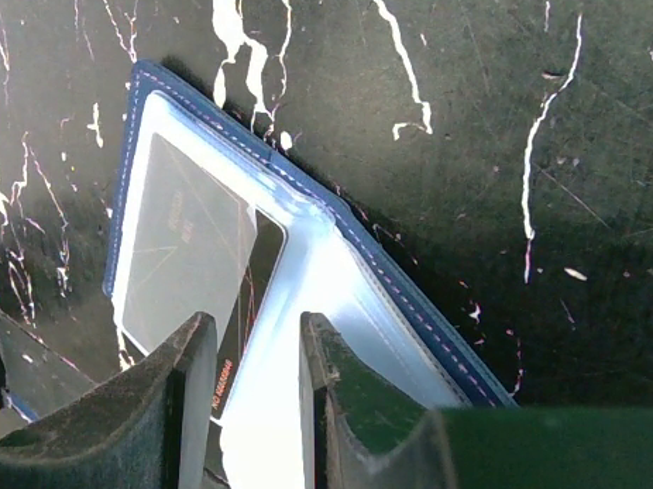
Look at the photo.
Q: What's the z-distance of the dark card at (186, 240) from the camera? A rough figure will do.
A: Estimated at 18 centimeters.
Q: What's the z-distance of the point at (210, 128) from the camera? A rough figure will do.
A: Estimated at 17 centimeters.
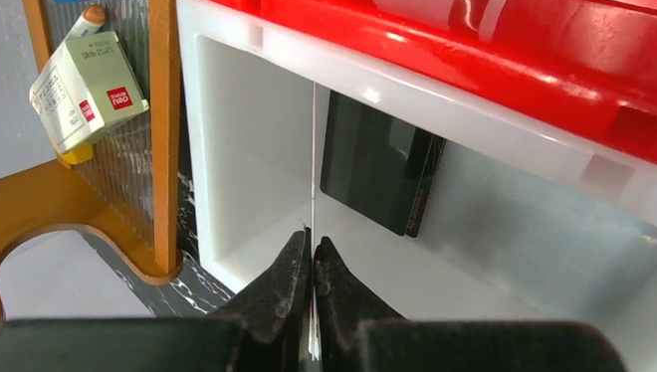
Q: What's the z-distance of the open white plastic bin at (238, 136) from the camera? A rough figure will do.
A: Estimated at 16 centimeters.
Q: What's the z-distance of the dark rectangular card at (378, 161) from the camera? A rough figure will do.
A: Estimated at 21 centimeters.
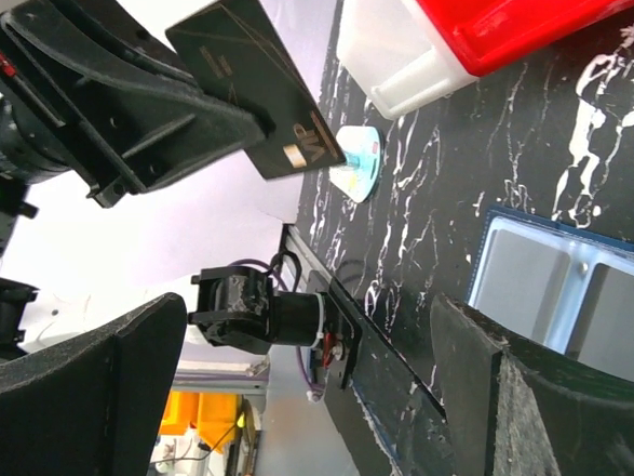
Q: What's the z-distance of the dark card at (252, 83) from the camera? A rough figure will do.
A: Estimated at 21 centimeters.
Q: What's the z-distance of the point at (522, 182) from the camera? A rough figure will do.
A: Estimated at 26 centimeters.
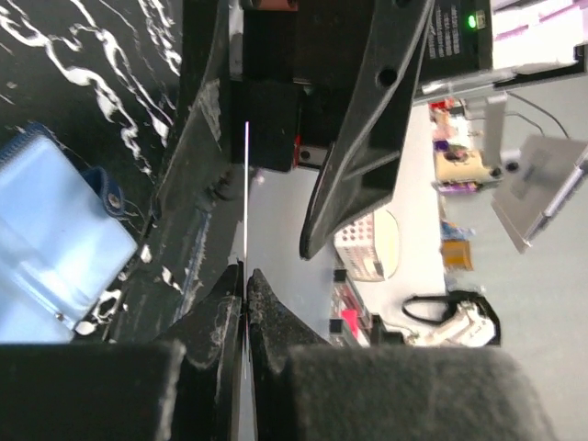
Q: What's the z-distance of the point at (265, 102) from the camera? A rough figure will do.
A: Estimated at 21 centimeters.
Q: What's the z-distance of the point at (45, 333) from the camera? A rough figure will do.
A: Estimated at 21 centimeters.
